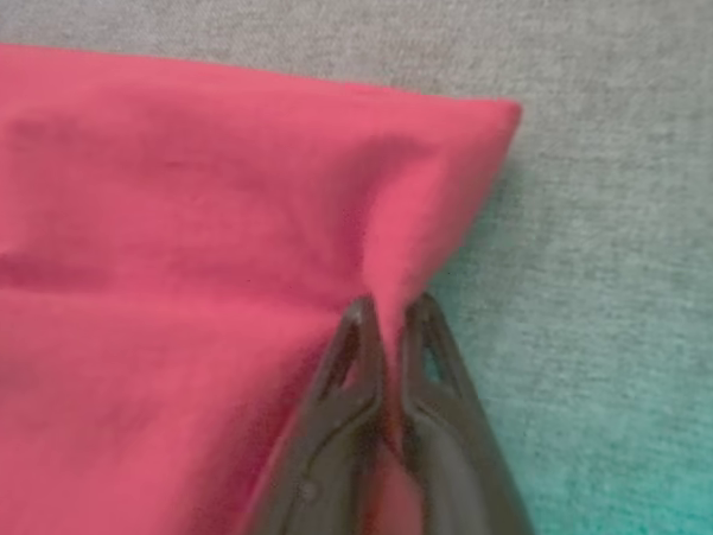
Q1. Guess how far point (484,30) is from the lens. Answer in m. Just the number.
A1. 0.118

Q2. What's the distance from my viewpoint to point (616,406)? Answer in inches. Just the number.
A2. 3.4

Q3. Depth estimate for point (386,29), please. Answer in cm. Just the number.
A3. 12.7

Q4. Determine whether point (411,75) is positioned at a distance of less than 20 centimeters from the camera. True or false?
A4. True.

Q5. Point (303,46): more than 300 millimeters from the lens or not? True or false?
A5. False.

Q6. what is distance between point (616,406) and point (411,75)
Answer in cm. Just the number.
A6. 7.5

